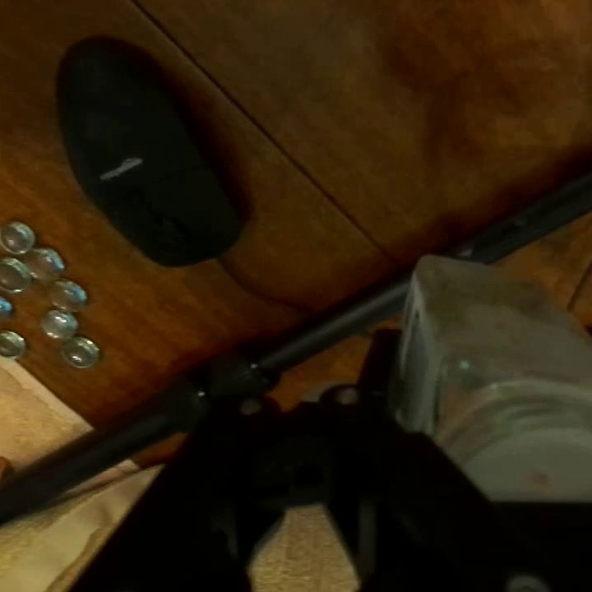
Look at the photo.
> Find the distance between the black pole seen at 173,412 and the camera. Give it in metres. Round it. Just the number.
0.33
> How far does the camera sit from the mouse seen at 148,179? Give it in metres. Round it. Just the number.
0.27
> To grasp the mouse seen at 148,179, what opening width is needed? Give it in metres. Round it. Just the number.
0.06
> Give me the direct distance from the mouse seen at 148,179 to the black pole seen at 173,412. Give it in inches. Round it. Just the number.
5
